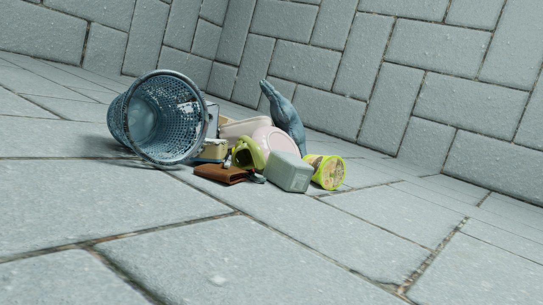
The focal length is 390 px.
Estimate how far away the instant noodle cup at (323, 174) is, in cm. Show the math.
Edge pixels: (302, 158), (342, 159)
True span ≈ 13.1 cm
Apparent span = √((342 - 302)² + (159 - 158)²) = 40 px
Depth = focal length · true span / apparent span = 390 · 13.1 / 40 = 127.7 cm
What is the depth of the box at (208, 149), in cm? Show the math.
Edge pixels: (190, 159), (224, 158)
True span ≈ 9.5 cm
Apparent span = √((224 - 190)² + (159 - 158)²) = 34 px
Depth = focal length · true span / apparent span = 390 · 9.5 / 34 = 109.0 cm
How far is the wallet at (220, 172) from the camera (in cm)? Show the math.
Edge pixels: (198, 165), (246, 179)
True span ≈ 12.8 cm
Apparent span = √((246 - 198)² + (179 - 165)²) = 50 px
Depth = focal length · true span / apparent span = 390 · 12.8 / 50 = 99.8 cm
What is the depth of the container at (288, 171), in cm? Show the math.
Edge pixels: (265, 164), (310, 180)
True span ≈ 13.4 cm
Apparent span = √((310 - 265)² + (180 - 164)²) = 48 px
Depth = focal length · true span / apparent span = 390 · 13.4 / 48 = 108.9 cm
